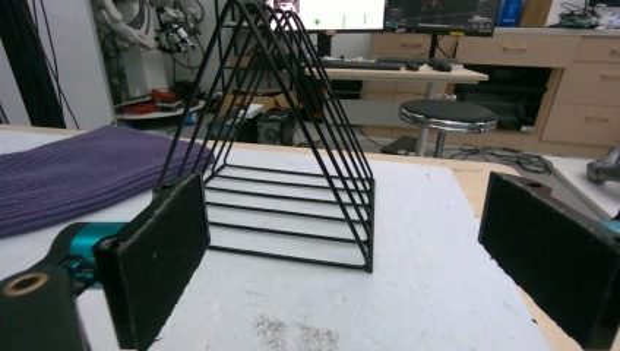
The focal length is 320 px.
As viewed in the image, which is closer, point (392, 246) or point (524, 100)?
point (392, 246)

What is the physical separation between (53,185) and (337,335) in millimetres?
321

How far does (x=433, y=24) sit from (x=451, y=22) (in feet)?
0.273

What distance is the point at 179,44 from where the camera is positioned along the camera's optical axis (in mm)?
2780

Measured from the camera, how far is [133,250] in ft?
0.200

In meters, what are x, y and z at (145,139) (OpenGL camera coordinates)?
(-0.225, 0.048, -0.432)

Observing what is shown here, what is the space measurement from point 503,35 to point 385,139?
1048mm

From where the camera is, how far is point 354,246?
0.869 feet

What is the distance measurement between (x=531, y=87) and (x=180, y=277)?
2.770 m

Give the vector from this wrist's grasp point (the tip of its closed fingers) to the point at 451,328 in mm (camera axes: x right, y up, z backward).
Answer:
(77, -87, -79)

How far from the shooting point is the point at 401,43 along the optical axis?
232.0 cm

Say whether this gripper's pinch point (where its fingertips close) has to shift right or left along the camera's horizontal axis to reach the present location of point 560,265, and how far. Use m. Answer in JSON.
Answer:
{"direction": "right", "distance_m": 0.049}

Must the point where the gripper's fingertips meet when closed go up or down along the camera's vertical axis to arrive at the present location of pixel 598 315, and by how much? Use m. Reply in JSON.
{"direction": "down", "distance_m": 0.023}

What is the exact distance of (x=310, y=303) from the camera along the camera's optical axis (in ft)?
0.683

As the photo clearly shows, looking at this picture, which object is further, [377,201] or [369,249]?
[377,201]

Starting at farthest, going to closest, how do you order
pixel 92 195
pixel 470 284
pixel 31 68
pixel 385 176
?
pixel 31 68, pixel 385 176, pixel 92 195, pixel 470 284

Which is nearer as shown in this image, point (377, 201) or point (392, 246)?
point (392, 246)

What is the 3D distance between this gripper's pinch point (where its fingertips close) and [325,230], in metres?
0.180

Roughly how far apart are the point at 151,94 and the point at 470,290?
3100 millimetres

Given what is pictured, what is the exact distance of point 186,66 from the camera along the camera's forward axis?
327.5cm

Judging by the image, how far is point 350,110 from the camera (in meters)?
1.902

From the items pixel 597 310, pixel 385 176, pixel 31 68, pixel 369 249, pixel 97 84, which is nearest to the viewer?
pixel 597 310

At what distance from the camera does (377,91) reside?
2.390m

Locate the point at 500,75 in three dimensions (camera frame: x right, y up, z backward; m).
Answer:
(1.360, 0.709, -2.252)

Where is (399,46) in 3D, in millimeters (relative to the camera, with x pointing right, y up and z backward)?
(659, 945, -2328)

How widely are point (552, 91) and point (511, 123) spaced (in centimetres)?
31.7

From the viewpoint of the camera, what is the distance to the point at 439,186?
1.217ft
